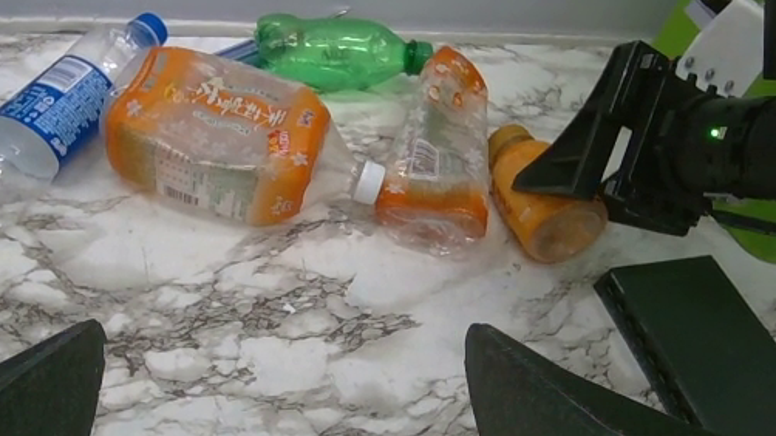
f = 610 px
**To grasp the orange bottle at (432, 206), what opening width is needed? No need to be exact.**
about 0.07 metres

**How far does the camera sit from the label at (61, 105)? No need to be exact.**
about 0.42 metres

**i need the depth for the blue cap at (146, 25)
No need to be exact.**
about 0.50 metres

